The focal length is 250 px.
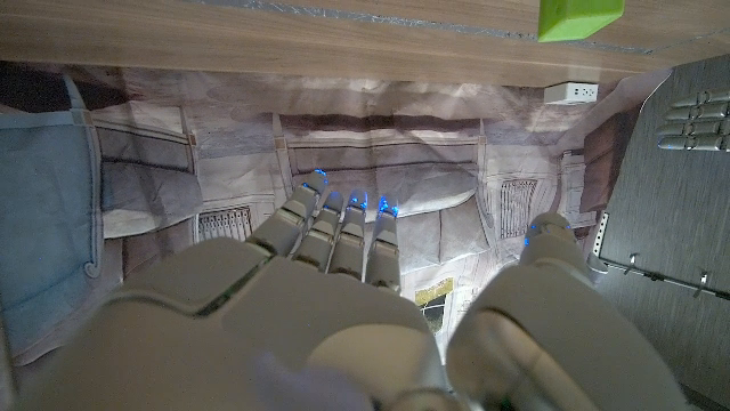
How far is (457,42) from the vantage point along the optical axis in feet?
1.421

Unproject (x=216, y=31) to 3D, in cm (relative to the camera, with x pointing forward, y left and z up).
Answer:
(35.0, 21.2, 23.3)

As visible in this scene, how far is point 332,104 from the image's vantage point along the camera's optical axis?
1.869ft

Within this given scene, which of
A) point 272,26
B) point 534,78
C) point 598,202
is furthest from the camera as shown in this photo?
point 598,202

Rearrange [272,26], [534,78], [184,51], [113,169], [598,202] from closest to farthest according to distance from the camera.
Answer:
1. [272,26]
2. [184,51]
3. [113,169]
4. [534,78]
5. [598,202]

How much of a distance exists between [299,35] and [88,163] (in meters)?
0.454

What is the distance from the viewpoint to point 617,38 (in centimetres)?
45.1

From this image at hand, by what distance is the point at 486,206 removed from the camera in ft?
2.609

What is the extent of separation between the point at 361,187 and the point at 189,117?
0.372m

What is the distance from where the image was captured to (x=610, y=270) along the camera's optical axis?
5.819 ft

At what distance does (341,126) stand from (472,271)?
0.556m

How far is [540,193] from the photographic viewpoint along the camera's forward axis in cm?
86.2

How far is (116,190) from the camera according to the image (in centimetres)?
49.1

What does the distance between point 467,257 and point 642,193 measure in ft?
5.393

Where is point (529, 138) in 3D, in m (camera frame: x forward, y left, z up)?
(0.814, -0.515, 0.224)

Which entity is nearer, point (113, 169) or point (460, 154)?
point (113, 169)

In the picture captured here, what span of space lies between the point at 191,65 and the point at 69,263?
394mm

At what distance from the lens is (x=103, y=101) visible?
466mm

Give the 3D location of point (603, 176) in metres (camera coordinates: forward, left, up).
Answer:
(0.907, -0.840, 0.126)

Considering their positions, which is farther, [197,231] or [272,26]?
[197,231]

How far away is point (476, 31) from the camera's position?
0.394 metres

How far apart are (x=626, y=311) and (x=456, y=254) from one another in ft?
6.134

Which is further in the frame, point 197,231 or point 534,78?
point 534,78
